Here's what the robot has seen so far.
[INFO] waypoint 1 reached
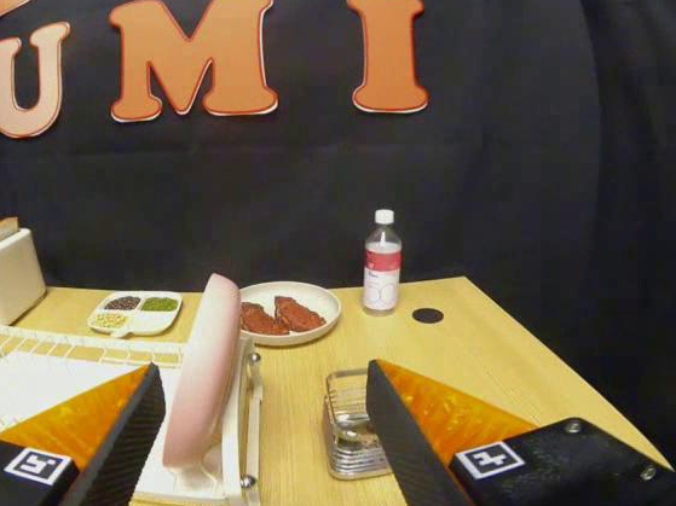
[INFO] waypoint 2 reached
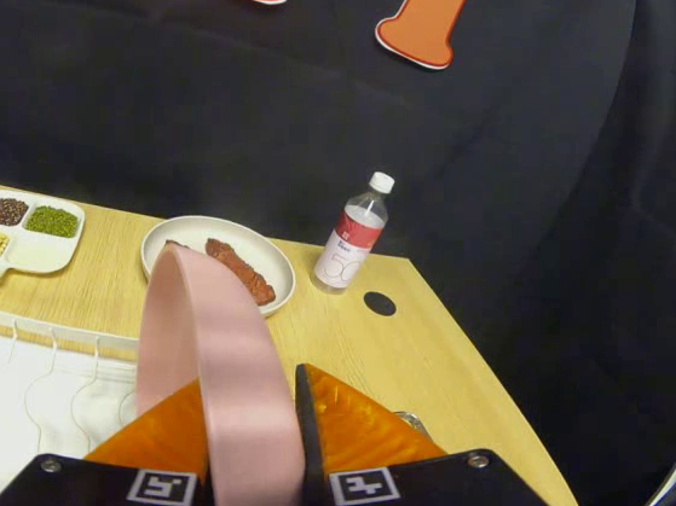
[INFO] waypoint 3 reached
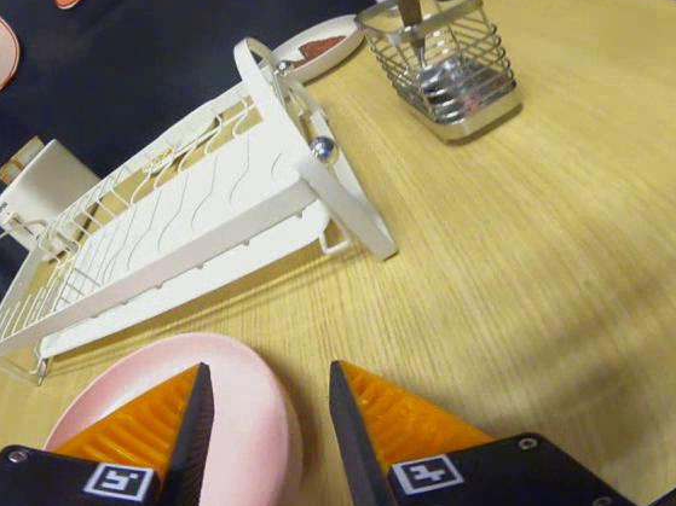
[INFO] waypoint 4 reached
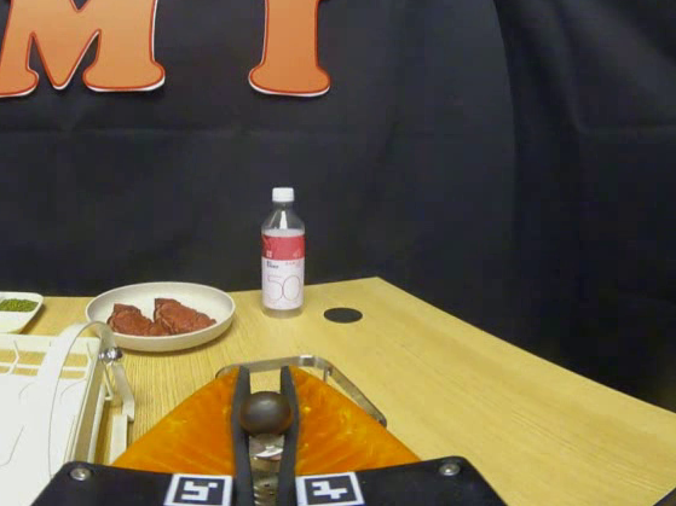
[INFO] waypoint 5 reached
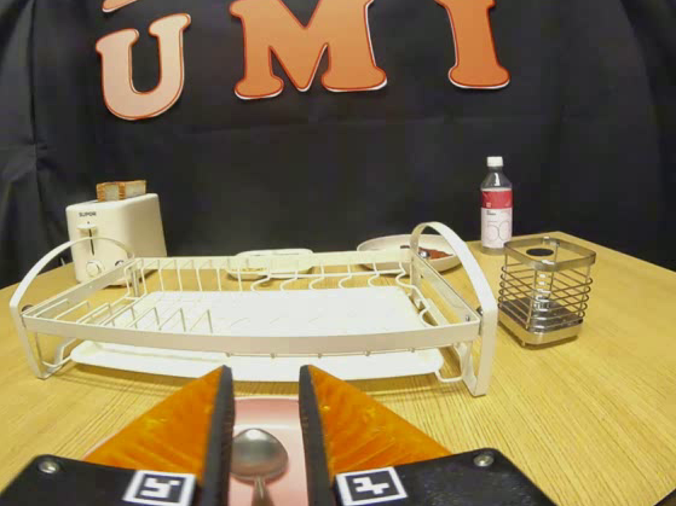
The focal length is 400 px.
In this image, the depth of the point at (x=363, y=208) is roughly 34.5 inches.
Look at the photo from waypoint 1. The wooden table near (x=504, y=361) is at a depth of 19.4 inches.
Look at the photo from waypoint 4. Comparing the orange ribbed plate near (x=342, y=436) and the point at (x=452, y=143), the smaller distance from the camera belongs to the orange ribbed plate near (x=342, y=436).
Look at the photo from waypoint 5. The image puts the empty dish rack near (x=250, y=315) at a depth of 18.1 inches.
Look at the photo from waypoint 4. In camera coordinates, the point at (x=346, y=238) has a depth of 29.4 inches.
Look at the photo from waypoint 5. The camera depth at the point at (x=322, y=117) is 32.6 inches.
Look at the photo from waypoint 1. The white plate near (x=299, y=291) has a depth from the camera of 28.2 inches.
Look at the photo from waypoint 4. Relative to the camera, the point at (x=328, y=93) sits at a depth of 26.3 inches.
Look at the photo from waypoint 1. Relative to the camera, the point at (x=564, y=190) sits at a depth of 30.3 inches.
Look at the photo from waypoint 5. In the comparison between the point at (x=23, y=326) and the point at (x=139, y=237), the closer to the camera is the point at (x=23, y=326).
